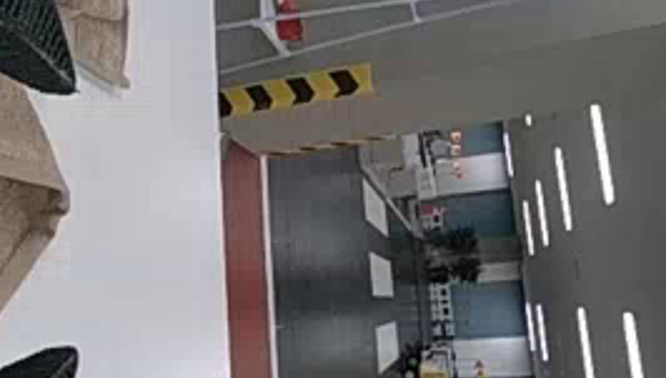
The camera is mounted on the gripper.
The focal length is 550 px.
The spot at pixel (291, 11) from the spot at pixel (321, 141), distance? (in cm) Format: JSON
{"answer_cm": 87.1}
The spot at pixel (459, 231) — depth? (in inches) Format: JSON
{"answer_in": 529.3}
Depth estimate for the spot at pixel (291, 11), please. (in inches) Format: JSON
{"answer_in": 90.1}
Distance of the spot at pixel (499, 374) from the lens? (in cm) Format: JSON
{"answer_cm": 1256.2}
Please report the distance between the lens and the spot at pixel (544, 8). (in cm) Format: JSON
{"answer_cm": 217.8}
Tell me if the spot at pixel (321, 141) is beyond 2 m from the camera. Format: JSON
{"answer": true}
